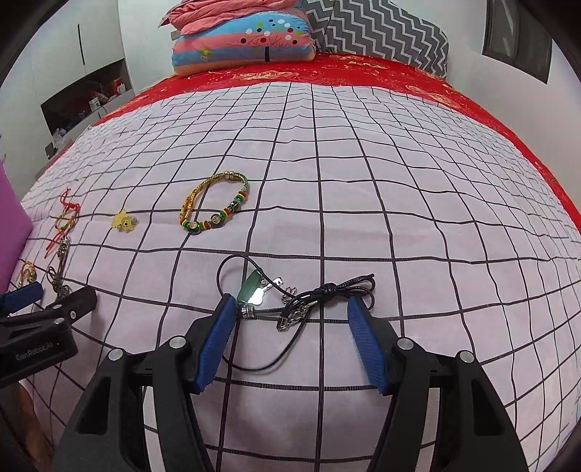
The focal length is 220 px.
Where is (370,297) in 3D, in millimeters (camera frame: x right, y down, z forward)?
(44, 28, 118)

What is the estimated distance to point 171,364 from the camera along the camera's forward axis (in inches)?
2.35

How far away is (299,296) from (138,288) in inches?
4.24

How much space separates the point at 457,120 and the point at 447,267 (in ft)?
1.555

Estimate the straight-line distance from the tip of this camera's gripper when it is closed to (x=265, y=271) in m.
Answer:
0.028

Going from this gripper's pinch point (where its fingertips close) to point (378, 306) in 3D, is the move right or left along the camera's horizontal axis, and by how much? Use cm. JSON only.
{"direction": "right", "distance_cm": 4.7}

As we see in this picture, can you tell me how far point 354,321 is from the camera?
0.102 metres

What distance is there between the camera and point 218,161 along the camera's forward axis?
0.665 ft

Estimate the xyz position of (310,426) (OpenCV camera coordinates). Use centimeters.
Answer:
(0.8, 8.3, 7.9)

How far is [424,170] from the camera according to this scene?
0.195 m

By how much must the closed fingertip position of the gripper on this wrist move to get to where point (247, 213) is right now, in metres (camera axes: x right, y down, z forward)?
(-0.033, -0.061, 0.029)

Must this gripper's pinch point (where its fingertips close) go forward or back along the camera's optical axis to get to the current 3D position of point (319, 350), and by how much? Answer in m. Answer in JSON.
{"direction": "back", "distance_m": 0.027}

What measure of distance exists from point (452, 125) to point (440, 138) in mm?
143

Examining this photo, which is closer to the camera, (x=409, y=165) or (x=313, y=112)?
(x=409, y=165)

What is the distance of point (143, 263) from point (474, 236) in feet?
0.858

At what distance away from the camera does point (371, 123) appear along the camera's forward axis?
268 millimetres

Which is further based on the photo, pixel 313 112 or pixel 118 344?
pixel 313 112

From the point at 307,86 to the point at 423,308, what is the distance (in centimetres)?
47.5

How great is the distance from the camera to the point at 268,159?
204mm

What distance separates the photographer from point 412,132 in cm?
26.2

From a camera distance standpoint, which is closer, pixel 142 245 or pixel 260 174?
pixel 142 245

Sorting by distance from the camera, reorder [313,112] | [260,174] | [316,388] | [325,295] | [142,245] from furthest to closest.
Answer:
[313,112], [260,174], [142,245], [325,295], [316,388]

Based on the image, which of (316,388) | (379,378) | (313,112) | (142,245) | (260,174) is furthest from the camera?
(313,112)

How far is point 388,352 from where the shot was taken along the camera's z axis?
70mm

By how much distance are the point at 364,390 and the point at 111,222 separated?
9.27 inches

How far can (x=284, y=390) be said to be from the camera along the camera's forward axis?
0.091 metres

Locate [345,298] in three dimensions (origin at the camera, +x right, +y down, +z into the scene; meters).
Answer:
(0.030, 0.028, 0.119)
